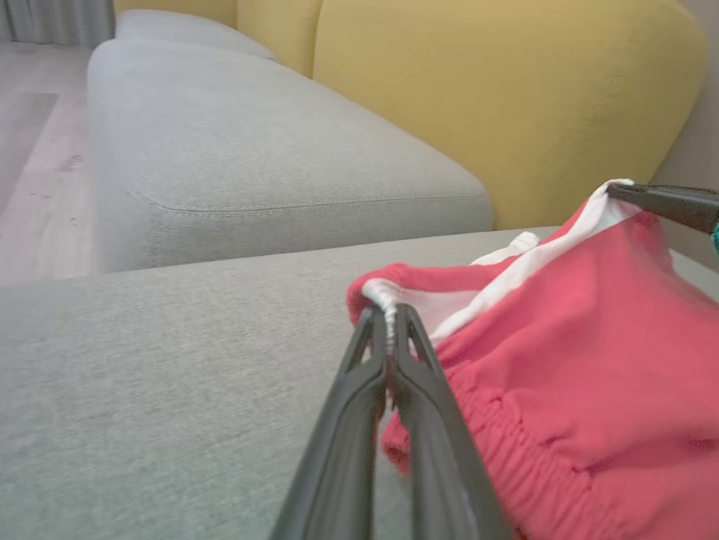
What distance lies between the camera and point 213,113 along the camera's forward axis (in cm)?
56.4

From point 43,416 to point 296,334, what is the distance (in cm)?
10.3

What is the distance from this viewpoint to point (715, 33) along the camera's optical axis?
60.0 centimetres

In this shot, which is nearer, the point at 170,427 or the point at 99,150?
the point at 170,427

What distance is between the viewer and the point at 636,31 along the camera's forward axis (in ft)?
1.60

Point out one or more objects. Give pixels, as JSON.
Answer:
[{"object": "garment", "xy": [605, 389]}]

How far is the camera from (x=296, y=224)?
43.2 centimetres

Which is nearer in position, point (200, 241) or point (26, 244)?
point (200, 241)

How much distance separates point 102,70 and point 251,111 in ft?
1.57

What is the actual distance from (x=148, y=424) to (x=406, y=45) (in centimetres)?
96.9

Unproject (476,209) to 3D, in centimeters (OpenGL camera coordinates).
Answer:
(19.6, 10.1, -60.6)

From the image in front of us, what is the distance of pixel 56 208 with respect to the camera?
0.95 meters

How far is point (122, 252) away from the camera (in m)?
0.40

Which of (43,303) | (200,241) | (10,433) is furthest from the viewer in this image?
(200,241)

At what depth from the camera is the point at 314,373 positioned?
0.559 ft

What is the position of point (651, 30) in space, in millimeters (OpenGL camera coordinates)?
(417, 344, -488)

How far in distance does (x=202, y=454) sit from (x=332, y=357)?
0.07m

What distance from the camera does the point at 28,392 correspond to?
5.69 inches
